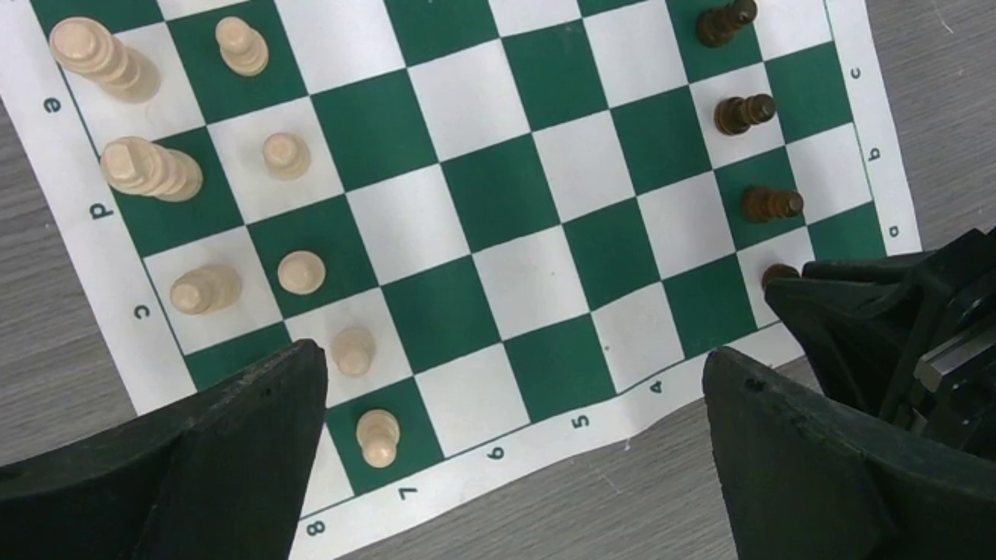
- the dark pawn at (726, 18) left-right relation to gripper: Right.
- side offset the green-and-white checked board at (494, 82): Left 0.3 inches.
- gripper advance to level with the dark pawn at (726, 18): 6.3 inches.
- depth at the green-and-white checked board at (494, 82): 9.9 inches.
